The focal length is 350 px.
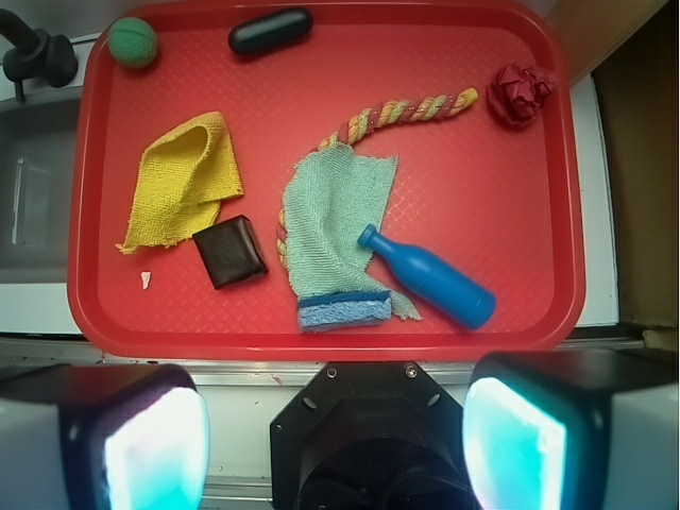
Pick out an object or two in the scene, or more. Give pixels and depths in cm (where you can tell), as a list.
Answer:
- green ball (132,43): 29.7 cm
- red tray (320,338)
- dark capsule (270,31): 30.1 cm
- yellow cloth (180,180): 28.8 cm

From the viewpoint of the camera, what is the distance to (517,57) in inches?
12.36

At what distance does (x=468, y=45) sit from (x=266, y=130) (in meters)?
0.207

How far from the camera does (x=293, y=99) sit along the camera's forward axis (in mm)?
314

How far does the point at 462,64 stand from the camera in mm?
316

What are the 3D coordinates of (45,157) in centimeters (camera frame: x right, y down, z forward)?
(-28.0, -10.3, 33.2)

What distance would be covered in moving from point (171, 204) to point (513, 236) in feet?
0.969

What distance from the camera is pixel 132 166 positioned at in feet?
1.023

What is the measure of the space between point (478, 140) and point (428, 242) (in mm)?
104

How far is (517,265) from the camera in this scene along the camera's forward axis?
30.2 centimetres

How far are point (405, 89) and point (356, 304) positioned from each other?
0.201 meters

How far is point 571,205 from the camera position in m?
0.288

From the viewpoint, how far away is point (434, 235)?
0.303 metres

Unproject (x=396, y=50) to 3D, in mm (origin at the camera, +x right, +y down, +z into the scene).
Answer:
(69, -195, 317)

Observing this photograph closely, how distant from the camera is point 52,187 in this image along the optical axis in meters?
0.330
